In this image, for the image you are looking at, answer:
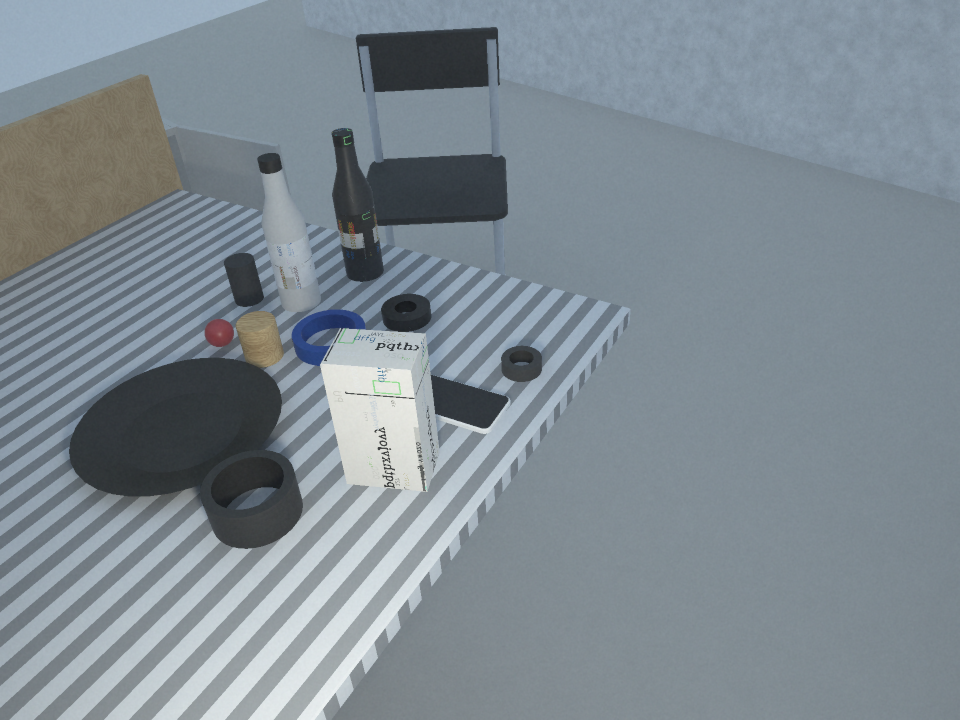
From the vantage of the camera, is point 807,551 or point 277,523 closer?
point 277,523

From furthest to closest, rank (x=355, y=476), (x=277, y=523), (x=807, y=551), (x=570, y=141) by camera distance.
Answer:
(x=570, y=141) → (x=807, y=551) → (x=355, y=476) → (x=277, y=523)

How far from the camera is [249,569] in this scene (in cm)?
79.8

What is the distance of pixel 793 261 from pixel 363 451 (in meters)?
2.352

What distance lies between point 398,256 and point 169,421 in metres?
0.468

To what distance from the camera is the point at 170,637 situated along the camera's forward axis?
73.9 centimetres

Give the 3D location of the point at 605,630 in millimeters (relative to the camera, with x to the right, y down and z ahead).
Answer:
(266, 574, 1663)

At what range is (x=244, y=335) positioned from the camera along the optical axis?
1034 mm

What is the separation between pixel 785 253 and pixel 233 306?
2.234 meters

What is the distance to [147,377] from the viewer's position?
1.032m

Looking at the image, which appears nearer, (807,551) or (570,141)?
(807,551)

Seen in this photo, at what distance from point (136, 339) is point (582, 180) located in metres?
2.574

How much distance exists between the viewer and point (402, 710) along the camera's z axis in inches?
60.89

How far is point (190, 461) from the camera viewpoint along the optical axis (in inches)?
36.30

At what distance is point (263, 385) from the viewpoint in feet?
3.307

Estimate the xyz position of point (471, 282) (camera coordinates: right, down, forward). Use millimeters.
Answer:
(-13, -120, 1211)

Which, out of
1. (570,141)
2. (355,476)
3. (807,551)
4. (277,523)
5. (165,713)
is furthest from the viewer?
(570,141)

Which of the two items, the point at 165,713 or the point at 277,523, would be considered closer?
the point at 165,713

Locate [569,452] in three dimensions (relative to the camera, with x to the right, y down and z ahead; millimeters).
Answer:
(239, 247, 2091)

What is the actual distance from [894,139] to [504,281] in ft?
8.638

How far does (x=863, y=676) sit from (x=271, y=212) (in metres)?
1.416

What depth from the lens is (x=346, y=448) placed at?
0.848 meters

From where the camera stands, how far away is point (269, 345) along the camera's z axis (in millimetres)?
1050
